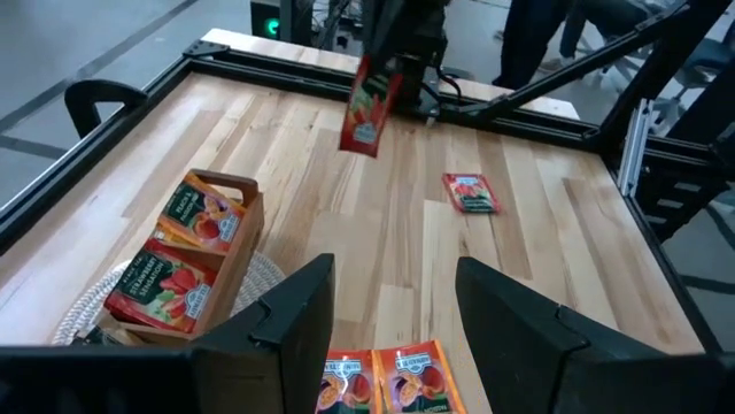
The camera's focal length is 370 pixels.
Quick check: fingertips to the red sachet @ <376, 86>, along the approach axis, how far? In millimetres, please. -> 201
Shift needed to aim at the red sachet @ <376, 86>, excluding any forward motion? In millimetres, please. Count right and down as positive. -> -6, -47
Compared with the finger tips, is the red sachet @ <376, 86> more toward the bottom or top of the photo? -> top
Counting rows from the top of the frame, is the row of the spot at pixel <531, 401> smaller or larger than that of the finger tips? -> larger
